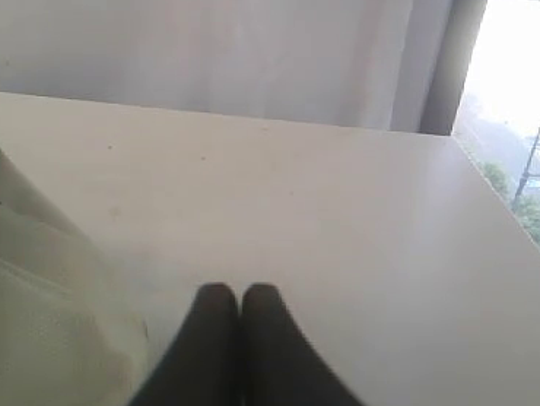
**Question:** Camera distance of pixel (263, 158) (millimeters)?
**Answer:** That's 678 mm.

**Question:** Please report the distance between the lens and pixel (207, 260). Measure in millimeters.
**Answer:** Approximately 507 mm.

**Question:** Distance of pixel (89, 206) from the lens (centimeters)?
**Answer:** Somewhere near 54.5 cm.

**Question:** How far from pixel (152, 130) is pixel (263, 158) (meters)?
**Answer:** I get 0.114 m.

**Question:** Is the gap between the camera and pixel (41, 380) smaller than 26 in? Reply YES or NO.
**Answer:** YES.

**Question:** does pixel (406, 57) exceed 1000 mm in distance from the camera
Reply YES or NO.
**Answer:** NO.

